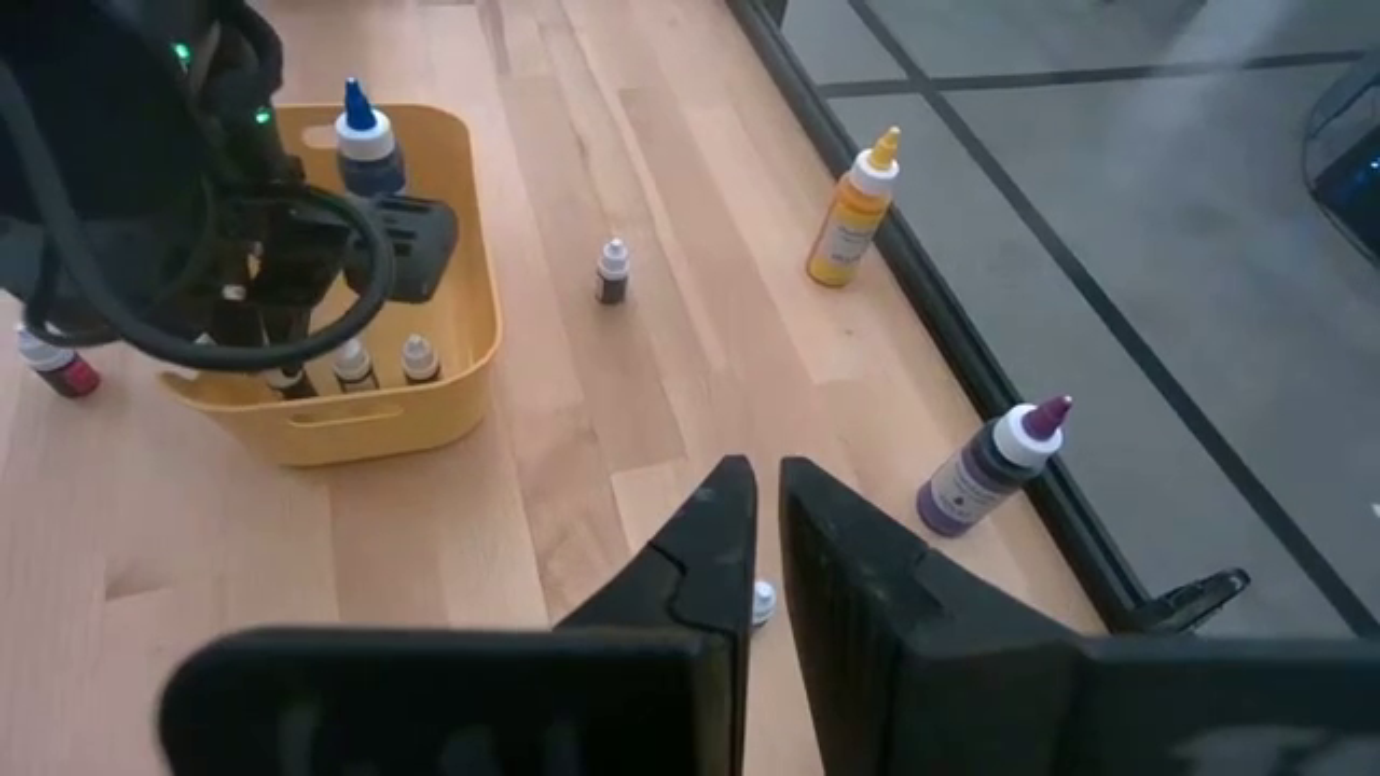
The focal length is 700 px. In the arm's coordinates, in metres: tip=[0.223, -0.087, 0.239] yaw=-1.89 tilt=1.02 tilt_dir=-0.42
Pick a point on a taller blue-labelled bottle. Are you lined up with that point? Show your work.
Taller blue-labelled bottle: pixel (367, 143)
Where the gripper would land if lowered vertically: (616, 771)
Error right in the picture ≈ -0.156 m
Error up in the picture ≈ 0.273 m
Picture right, in the arm's axes = (cos(yaw), sin(yaw)) = (cos(-1.89), sin(-1.89)) = (-0.314, -0.949)
Picture up, in the arm's axes = (-sin(yaw), cos(yaw)) = (0.949, -0.314)
Move = error right * picture right + error up * picture up = -0.156 * (-0.314, -0.949) + 0.273 * (0.949, -0.314) = (0.308, 0.062) m
Target = tip + move = (0.223, -0.087) + (0.308, 0.062) = (0.531, -0.025) m
Distance to move = sqrt(0.308^2 + 0.062^2) = 0.314 m
Lined up (within 0.02 m)? 0.314 >= 0.02, so no
